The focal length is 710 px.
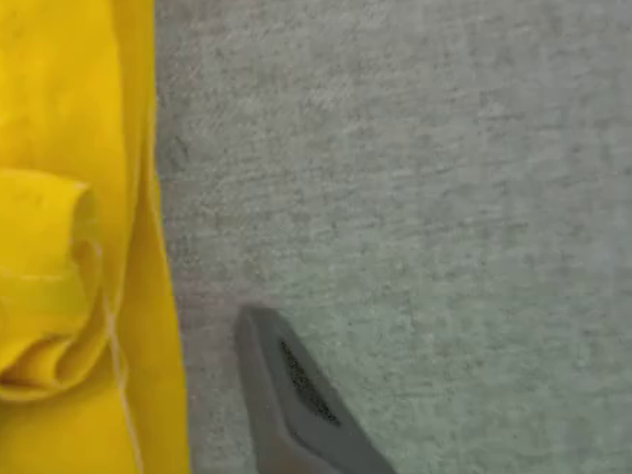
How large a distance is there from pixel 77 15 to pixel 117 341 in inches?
1.63

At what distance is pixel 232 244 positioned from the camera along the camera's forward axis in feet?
0.321

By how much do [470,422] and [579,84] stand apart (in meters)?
0.048

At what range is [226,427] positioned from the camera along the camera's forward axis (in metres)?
0.095

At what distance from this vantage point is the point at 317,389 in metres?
0.090

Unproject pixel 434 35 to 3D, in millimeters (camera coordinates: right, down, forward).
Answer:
(16, -28, 107)

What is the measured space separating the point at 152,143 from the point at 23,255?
24 mm

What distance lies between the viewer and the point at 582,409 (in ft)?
0.341

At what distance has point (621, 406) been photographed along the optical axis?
0.105 m

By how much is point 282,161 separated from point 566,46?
0.042 m

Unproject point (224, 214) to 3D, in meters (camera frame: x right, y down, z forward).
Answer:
(-0.012, -0.003, 0.098)

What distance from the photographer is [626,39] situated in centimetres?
11.2

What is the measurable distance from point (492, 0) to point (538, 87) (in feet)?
0.045

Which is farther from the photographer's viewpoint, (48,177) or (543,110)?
(543,110)

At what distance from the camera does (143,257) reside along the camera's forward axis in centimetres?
9.0

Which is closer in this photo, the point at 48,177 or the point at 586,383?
the point at 48,177

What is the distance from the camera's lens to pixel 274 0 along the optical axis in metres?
0.104

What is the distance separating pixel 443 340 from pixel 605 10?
51 mm

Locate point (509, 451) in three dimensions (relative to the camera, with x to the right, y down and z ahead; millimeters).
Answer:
(24, 27, 102)

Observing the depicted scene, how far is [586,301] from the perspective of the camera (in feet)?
0.347
